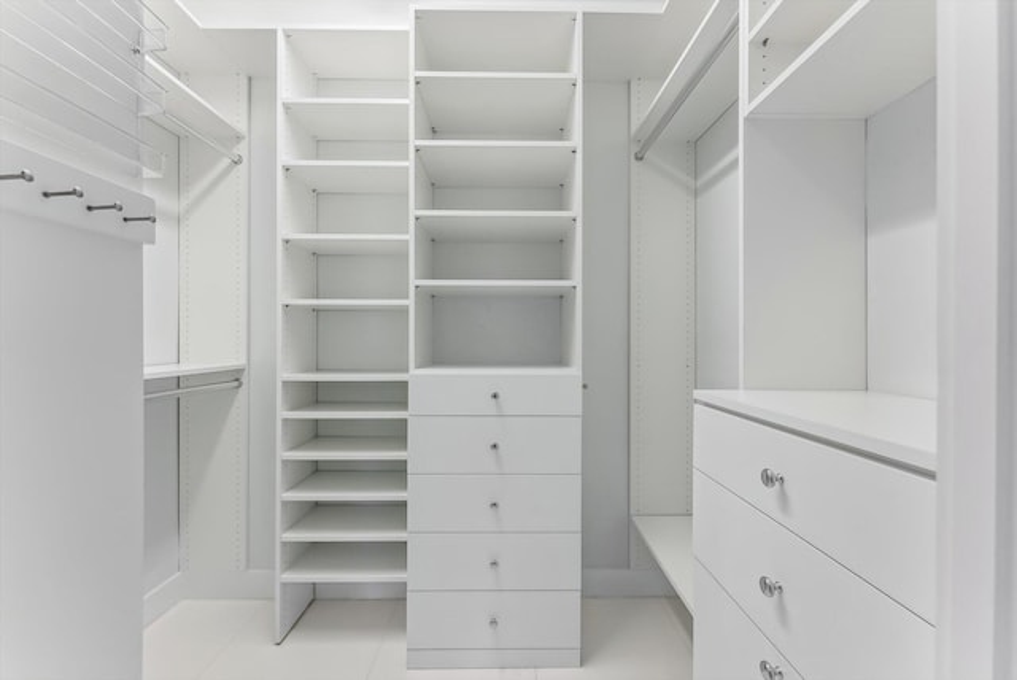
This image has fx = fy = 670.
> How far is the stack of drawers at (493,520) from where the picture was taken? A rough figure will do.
238 centimeters
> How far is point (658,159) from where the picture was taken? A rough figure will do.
299 centimeters
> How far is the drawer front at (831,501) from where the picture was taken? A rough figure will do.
122 centimeters
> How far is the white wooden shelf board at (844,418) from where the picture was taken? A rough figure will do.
132 centimeters
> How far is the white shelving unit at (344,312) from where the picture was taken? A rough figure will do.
298 centimeters
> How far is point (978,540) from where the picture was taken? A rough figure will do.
83 centimeters
